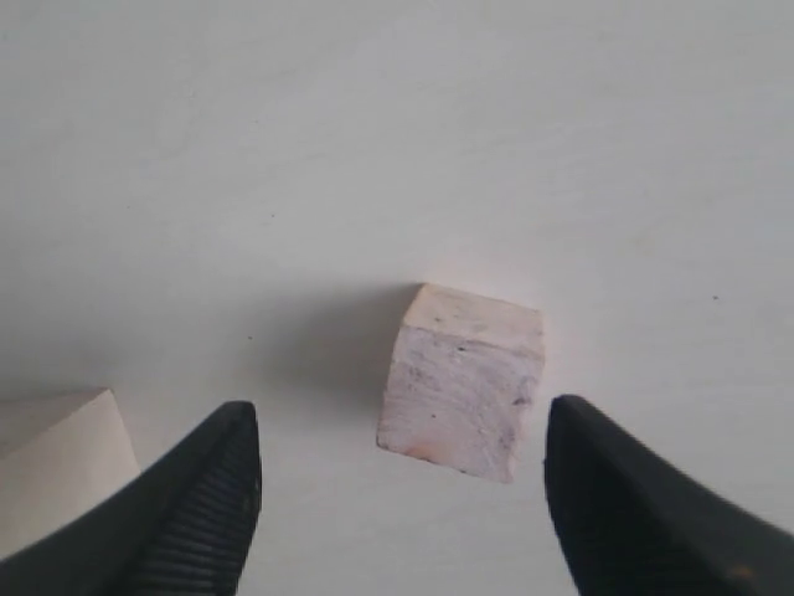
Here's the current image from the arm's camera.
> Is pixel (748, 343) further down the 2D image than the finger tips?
No.
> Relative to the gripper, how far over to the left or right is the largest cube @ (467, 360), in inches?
The lateral shift required before the jaws line up with the largest cube @ (467, 360) is 0.7 in to the right.
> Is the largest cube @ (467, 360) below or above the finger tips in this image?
In the image, the largest cube @ (467, 360) is above the finger tips.
